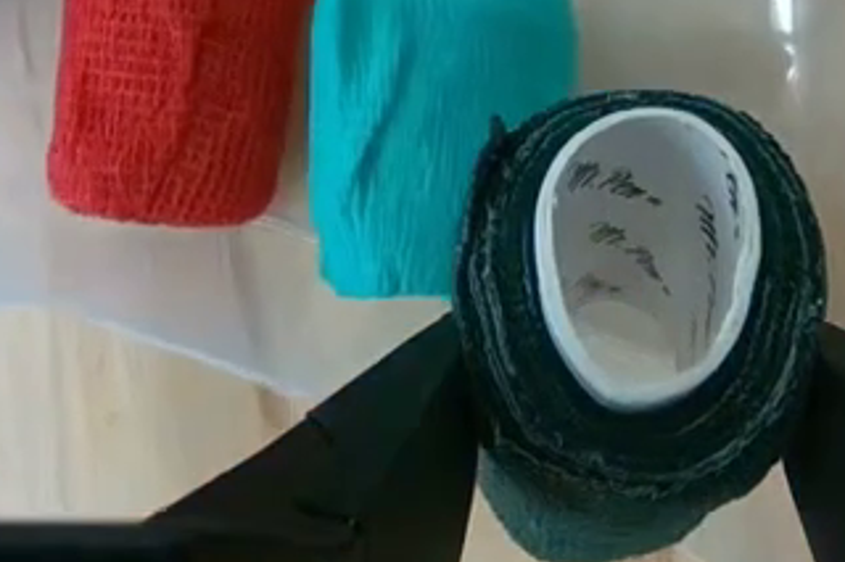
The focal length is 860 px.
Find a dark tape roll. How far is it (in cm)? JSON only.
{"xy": [603, 476], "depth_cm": 8.1}
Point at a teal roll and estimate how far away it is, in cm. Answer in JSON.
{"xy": [444, 38], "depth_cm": 12.9}
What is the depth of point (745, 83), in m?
0.17
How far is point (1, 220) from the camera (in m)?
0.20
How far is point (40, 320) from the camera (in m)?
0.20
